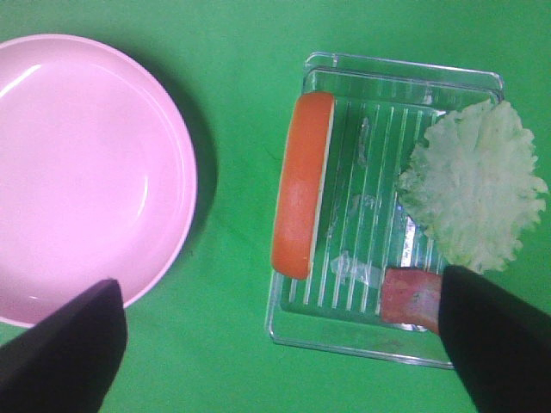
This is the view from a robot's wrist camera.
Which one is closer up, the surface at x=234, y=369 or the surface at x=485, y=311?
[A] the surface at x=485, y=311
[B] the surface at x=234, y=369
[A] the surface at x=485, y=311
Which is the more faraway one, the surface at x=116, y=202 or the surface at x=303, y=151?
[A] the surface at x=303, y=151
[B] the surface at x=116, y=202
[B] the surface at x=116, y=202
Tell me the distance from the viewpoint to the surface at x=289, y=216.
[A] 0.13 meters
[B] 0.47 meters
[C] 0.20 meters
[D] 0.31 meters
[C] 0.20 meters
